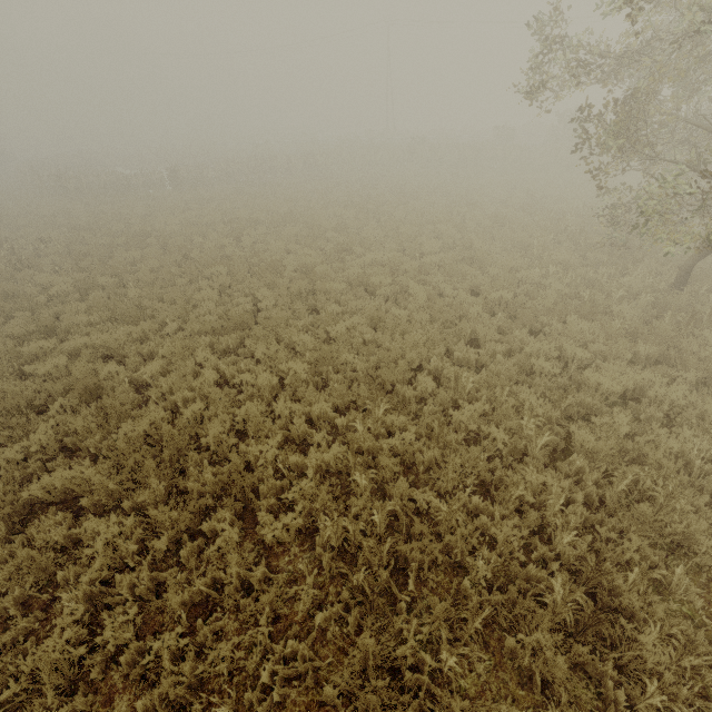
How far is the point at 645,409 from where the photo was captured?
6.37 meters

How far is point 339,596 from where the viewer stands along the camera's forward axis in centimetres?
438

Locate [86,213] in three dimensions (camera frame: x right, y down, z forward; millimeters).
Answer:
(-14458, -7661, 19078)

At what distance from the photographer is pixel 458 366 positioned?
7.90 meters

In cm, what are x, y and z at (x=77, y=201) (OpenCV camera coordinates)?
(-1727, -955, 2206)

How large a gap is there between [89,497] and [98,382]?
9.48 feet

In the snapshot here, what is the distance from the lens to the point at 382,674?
377 centimetres

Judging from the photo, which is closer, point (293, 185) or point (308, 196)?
point (308, 196)

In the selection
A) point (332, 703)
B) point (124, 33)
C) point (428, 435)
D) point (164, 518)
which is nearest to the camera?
point (332, 703)

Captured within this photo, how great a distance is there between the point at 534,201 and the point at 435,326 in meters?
13.4

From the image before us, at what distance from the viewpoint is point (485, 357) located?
7.70 m

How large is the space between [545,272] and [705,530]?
8.78 meters

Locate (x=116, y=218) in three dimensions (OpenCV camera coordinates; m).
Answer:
(-12.73, -7.30, 18.91)

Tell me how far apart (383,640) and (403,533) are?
4.72 feet

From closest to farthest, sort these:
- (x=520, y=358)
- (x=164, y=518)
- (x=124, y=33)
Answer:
(x=164, y=518) < (x=520, y=358) < (x=124, y=33)

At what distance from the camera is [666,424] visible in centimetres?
637

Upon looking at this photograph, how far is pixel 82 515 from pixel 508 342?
8.69 metres

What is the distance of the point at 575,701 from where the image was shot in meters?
3.54

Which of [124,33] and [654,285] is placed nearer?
[654,285]

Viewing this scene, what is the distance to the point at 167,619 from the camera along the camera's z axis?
13.4 feet

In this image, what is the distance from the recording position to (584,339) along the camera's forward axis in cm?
819

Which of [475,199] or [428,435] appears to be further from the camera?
[475,199]
